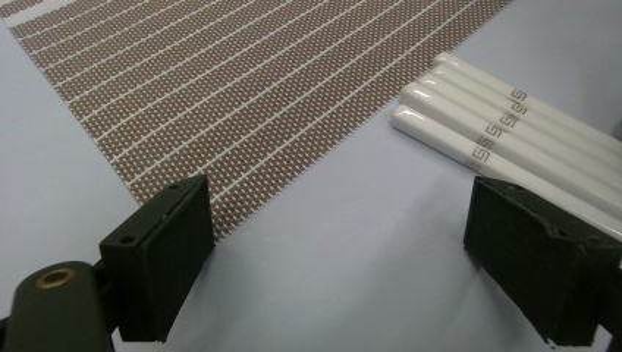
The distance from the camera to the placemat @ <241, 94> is 13 centimetres.
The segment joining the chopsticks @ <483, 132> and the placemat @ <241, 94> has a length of 9 centimetres.
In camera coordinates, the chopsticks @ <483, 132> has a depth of 11 centimetres.
